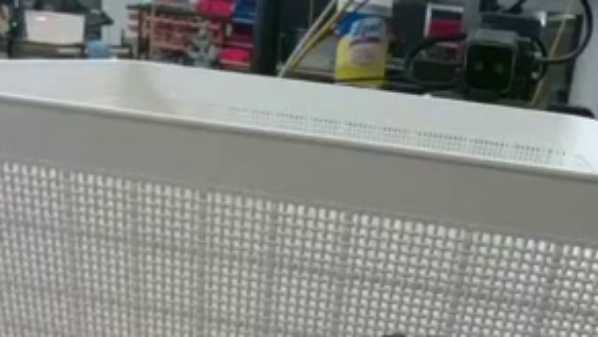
Compare the spot at x=72, y=335 with the spot at x=114, y=17: which one is closer to the camera?
spot at x=72, y=335
The spot at x=114, y=17 is how far from the spot at x=547, y=309? Use centimeters. Roughly is fine. Digits only.
515
What depth would a depth sensor at the camera report for the spot at x=268, y=40? Use centimeters. Roughly is fine. Digits only.
121
quick check: the spot at x=206, y=35 or the spot at x=500, y=294 closer to cam?
spot at x=500, y=294
The spot at x=547, y=309 — depth? Use centimeters. Roughly is fine. Digits only.
23
Please estimate how far the spot at x=500, y=294 lies from the spot at x=370, y=225. Use centimeters. Roughly is fine. Digits only.
5
Where along the depth axis is the spot at x=370, y=225, counting from the camera? Use centimeters. Roughly is fine. Digits only.
24
Estimate the true distance between the spot at x=268, y=40 and the spot at x=72, y=335. Use centimeters. Roughly is fine. Digits only.
98
